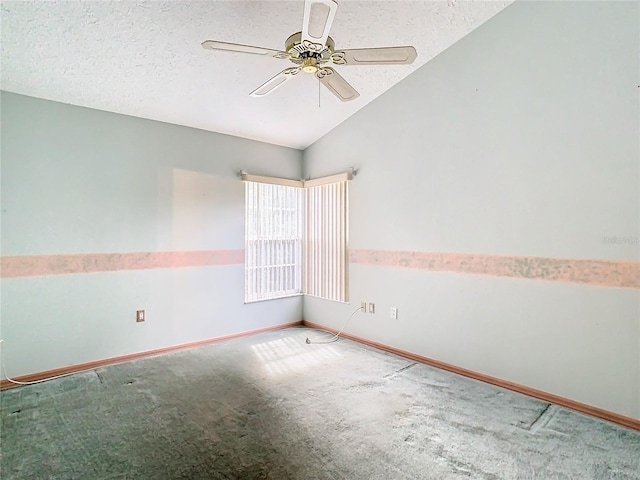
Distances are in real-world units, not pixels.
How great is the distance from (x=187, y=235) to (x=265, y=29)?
235cm

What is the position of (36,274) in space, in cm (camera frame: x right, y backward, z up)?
(-257, -312, -31)

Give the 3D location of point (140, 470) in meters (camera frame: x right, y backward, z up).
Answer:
(-0.99, -1.90, -1.28)

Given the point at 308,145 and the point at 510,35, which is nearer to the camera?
the point at 510,35

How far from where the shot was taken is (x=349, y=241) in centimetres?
430

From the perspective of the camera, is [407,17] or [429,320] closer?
[407,17]

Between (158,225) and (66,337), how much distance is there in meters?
1.35

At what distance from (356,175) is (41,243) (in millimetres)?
3275

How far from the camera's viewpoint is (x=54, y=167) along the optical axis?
10.4 ft

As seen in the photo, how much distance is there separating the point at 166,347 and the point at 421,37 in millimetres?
4047

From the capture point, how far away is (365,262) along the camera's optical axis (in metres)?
4.12

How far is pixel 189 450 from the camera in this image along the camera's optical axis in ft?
6.82

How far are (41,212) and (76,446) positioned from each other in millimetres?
2093

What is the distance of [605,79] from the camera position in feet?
7.96

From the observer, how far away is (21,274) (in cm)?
305

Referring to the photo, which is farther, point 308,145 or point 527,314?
point 308,145

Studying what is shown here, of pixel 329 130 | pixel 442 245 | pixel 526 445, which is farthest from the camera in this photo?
pixel 329 130

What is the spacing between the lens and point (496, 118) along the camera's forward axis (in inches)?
117

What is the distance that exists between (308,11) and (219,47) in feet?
1.99

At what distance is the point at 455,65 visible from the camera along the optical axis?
10.6ft

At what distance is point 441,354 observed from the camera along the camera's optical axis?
3377 mm

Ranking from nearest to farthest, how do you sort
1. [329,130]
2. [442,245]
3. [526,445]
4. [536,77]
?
[526,445], [536,77], [442,245], [329,130]

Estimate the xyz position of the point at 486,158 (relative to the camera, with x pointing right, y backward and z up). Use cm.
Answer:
(147, -305, 72)
